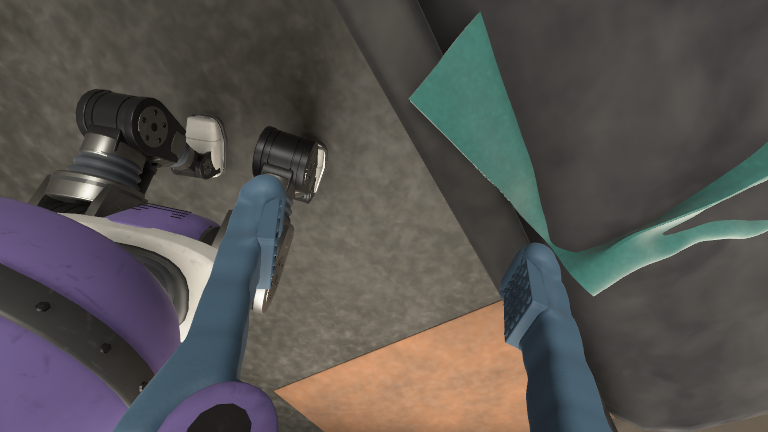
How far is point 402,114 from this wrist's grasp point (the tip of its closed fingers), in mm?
56

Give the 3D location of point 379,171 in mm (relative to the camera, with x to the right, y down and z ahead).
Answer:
(-15, -153, 1041)

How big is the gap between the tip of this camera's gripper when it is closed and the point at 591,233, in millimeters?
111

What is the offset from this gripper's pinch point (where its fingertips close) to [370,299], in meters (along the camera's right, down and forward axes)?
(-0.066, 0.353, 1.181)

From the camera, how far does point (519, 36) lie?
124 millimetres

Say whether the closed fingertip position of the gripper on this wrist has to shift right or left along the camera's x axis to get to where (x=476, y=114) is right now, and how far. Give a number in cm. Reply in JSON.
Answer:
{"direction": "right", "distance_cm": 3.5}

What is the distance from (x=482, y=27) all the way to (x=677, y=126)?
0.318 feet

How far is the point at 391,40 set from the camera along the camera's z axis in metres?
0.123

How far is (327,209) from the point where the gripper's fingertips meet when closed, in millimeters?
1003

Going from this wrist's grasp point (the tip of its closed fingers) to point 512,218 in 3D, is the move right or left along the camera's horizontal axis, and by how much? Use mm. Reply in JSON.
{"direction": "right", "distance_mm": 61}

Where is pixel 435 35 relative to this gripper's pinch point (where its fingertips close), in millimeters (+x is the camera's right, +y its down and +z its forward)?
(17, -93, 6)

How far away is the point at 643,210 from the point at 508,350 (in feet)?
4.930

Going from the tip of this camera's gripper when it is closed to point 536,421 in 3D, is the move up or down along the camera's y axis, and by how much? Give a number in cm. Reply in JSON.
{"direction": "down", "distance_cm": 4.4}

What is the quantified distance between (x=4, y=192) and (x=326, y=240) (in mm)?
1188

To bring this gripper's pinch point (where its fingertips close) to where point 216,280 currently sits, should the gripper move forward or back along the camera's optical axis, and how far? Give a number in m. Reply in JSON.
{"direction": "back", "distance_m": 0.058}

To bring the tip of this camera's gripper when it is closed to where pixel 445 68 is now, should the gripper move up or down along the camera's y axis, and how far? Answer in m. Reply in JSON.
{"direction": "up", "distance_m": 0.071}

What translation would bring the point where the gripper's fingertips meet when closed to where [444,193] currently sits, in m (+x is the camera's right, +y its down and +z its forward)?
(0.024, -0.021, 0.023)

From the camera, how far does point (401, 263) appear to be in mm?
1221

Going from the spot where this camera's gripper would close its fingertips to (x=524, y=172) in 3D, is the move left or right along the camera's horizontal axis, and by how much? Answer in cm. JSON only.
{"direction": "right", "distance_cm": 6.5}

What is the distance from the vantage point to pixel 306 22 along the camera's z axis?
0.842m
